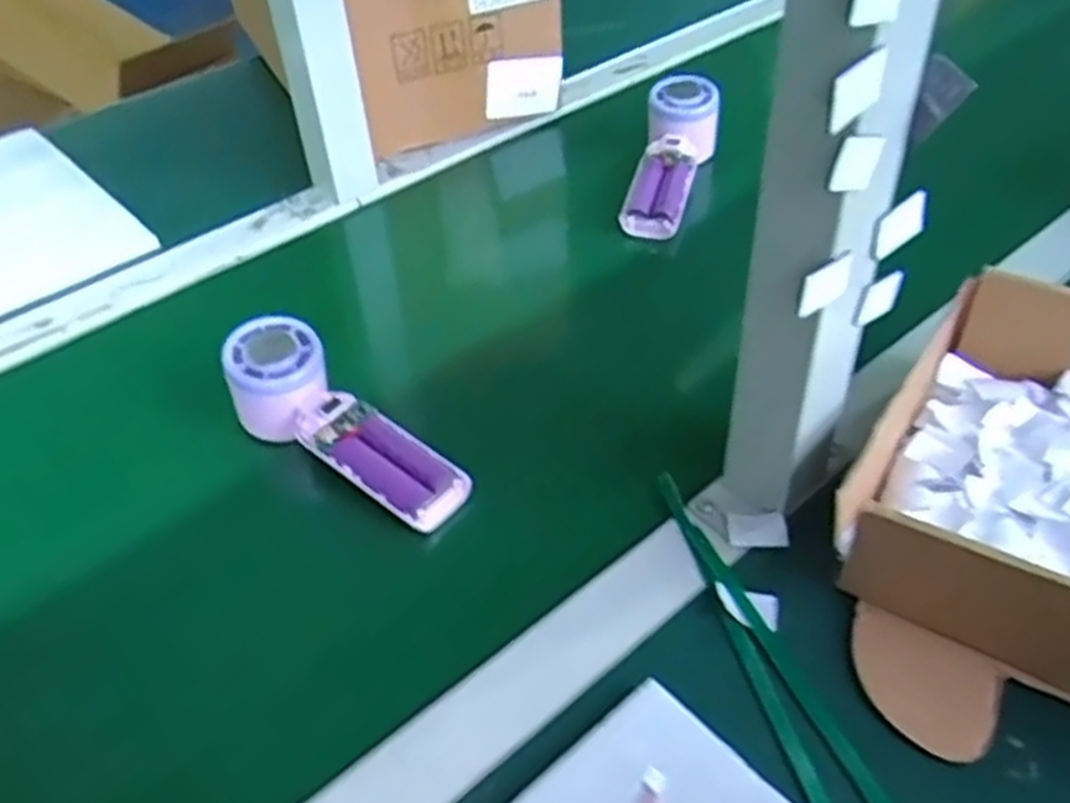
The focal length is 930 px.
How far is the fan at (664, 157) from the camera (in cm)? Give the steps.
Edge pixels: (694, 74), (651, 240)
Actual size ≈ 13.7 cm
Size in the image = √((694 − 651)² + (240 − 74)²) = 171 px
Distance from the camera = focal length × actual size ÷ size in the image = 930 × 13.7 ÷ 171 = 74.5 cm
